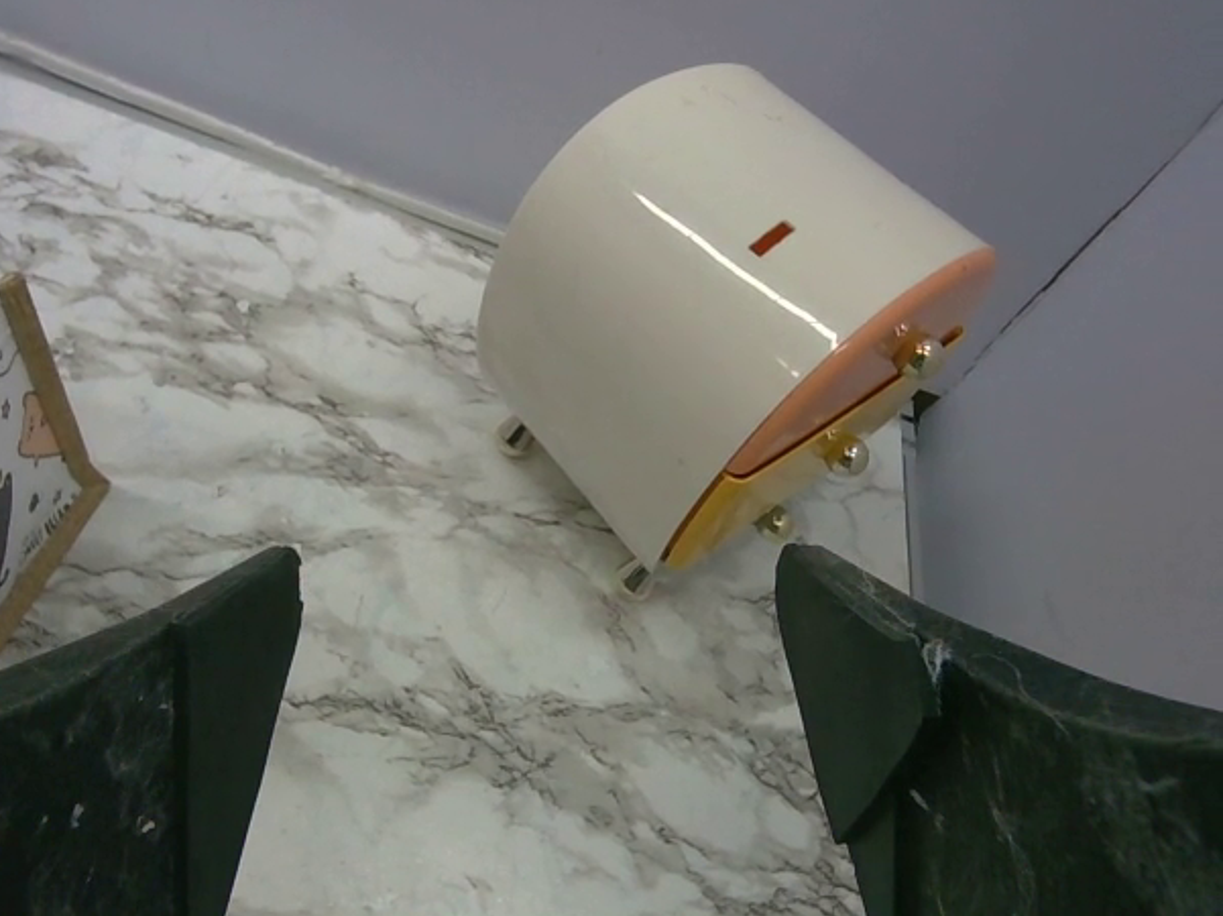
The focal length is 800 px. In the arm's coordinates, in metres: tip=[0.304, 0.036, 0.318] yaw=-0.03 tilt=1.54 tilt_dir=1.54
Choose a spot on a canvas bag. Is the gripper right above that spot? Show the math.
Canvas bag: at (13, 487)
Going straight down, the gripper lands at: (385, 876)
Offset right in the picture ≈ -0.194 m
Offset up in the picture ≈ 0.139 m
Picture right, in the arm's axes = (cos(yaw), sin(yaw)) = (cos(-0.03), sin(-0.03)) = (1.000, -0.030)
Picture up, in the arm's axes = (-sin(yaw), cos(yaw)) = (0.030, 1.000)
Move = offset right * picture right + offset up * picture up = -0.194 * (1.000, -0.030) + 0.139 * (0.030, 1.000) = (-0.190, 0.145) m
Goal = tip + move = (0.304, 0.036) + (-0.190, 0.145) = (0.114, 0.181) m
Length of the move = sqrt((-0.190)^2 + 0.145^2) = 0.239 m
Lined up (within 0.02 m)? 0.239 >= 0.02, so no
